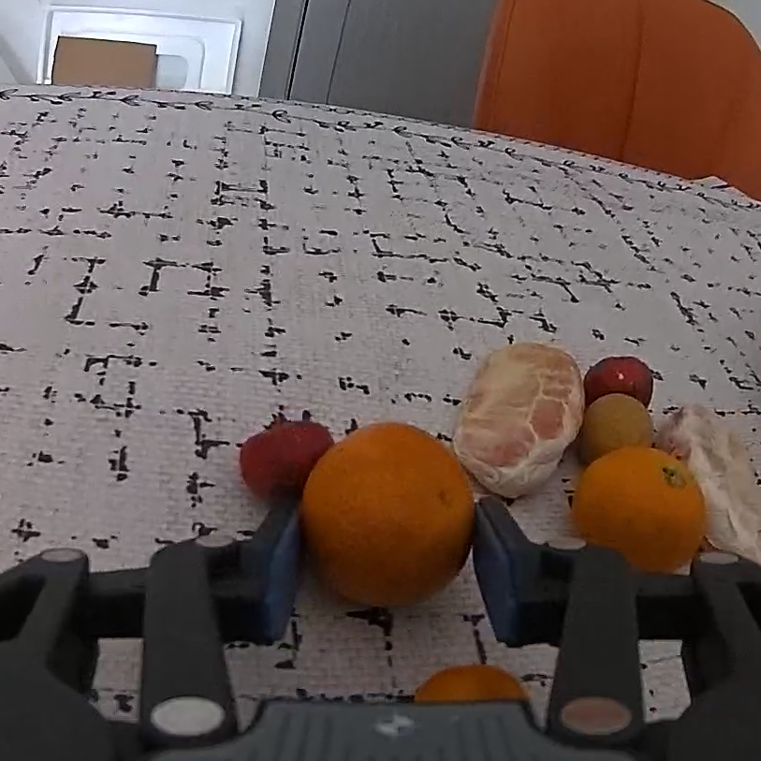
### If the photo is rotated 180 degrees, on which side of the red fruit at pixel (277, 460) does the round orange at pixel (641, 502) appear, right or left?
left

### If the round orange at pixel (641, 502) is nudged a bit to the left in the camera view, does the horizontal gap between it and the large orange at pixel (387, 502) shrink?
yes

### If you swept your gaze across the photo from one side edge to the other, which edge, right or left, should you start from to reach the woven cloth at pixel (17, 329) as early as possible?
left

